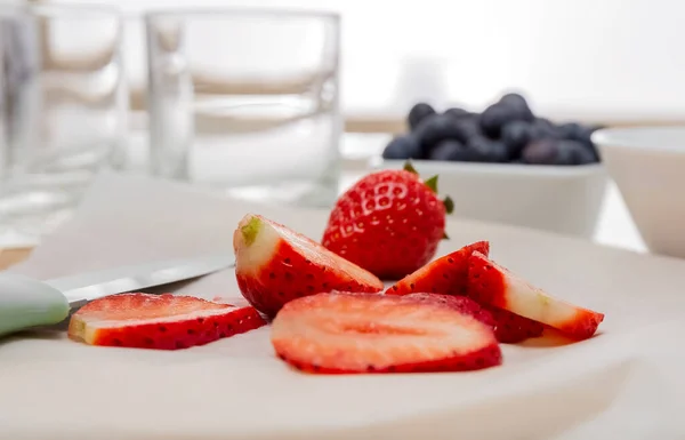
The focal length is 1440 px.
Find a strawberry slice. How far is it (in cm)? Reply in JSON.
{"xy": [381, 334], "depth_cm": 30.6}
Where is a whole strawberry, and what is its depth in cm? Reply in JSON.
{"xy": [388, 223], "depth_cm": 38.1}
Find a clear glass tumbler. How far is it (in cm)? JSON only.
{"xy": [247, 103], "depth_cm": 50.4}
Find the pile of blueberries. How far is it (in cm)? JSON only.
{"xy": [492, 136], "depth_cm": 49.9}
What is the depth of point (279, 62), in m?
0.50
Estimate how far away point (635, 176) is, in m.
0.42
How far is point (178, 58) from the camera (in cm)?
50.1
